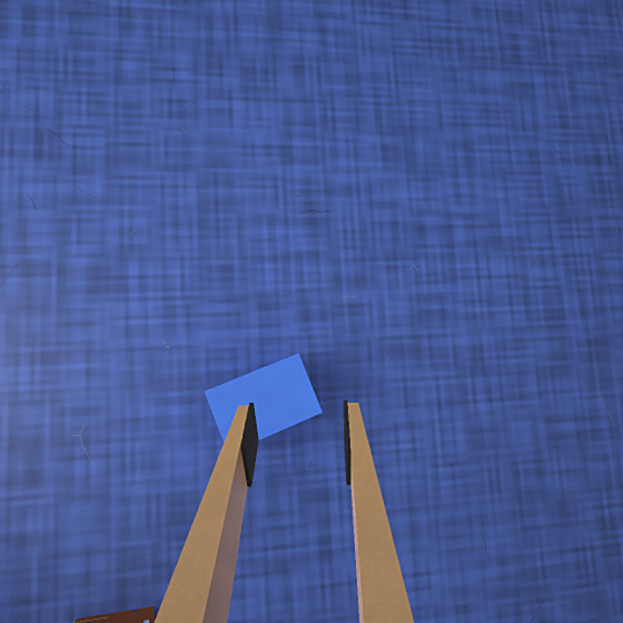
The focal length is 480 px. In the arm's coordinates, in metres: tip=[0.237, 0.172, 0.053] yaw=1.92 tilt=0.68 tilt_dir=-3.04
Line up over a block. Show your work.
Block: at (270, 396)
Where the gripper would land if lowered vertically: (273, 401)
Gap right in the image ≈ -0.001 m
Gap up in the image ≈ 0.003 m
Image right, in the arm's axes = (cos(yaw), sin(yaw)) = (cos(1.92), sin(1.92)) = (-0.342, 0.940)
Image up, in the arm's axes = (-sin(yaw), cos(yaw)) = (-0.940, -0.342)
Move = gap right * image right + gap up * image up = -0.001 * (-0.342, 0.940) + 0.003 * (-0.940, -0.342) = (-0.002, -0.002) m
Goal = tip + move = (0.237, 0.172) + (-0.002, -0.002) = (0.235, 0.170) m
Length of the move = sqrt((-0.002)^2 + (-0.002)^2) = 0.003 m
Lined up to begin with (within 0.02 m)? 0.003 < 0.02, so yes
